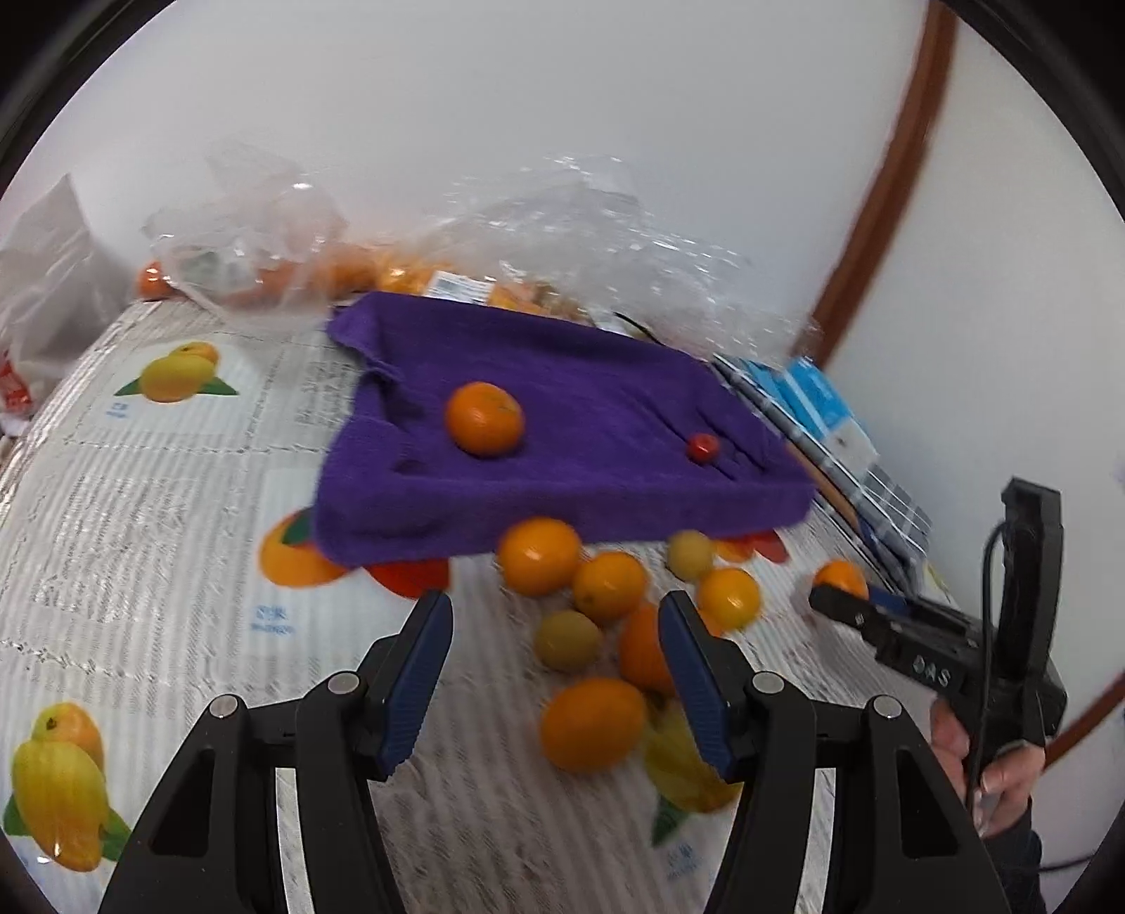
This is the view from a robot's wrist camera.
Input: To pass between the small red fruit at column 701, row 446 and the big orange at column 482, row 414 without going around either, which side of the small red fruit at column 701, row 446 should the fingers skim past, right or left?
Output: Left
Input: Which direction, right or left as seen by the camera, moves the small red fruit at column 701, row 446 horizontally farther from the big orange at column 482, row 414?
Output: Right
